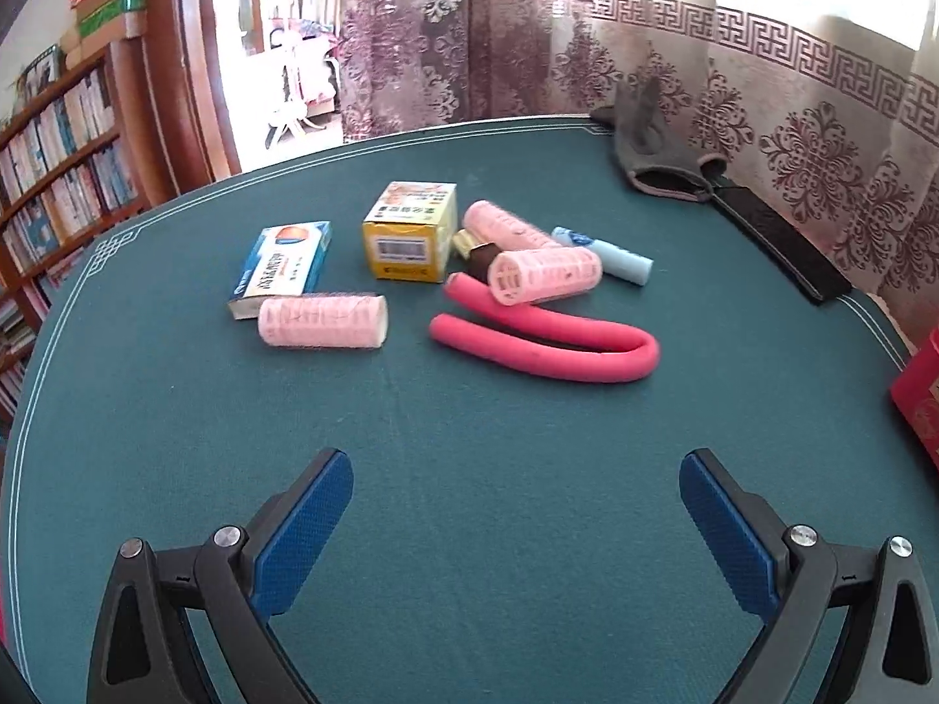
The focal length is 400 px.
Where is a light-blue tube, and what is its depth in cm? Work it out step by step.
Position in the image: (604, 255)
Opposite edges: (551, 236), (649, 274)
Span in the image = √((649 − 551)² + (274 − 236)²) = 105 px
True span ≈ 6.9 cm
Depth = focal length × true span / span in the image = 400 × 6.9 / 105 = 26.3 cm
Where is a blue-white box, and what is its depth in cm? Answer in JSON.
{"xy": [283, 265], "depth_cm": 22.2}
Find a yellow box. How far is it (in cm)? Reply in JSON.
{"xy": [409, 233], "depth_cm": 21.3}
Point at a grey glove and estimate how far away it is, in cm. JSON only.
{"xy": [646, 153], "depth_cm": 36.1}
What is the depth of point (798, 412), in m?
0.190
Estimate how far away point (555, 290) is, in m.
0.211
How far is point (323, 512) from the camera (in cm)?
8.9
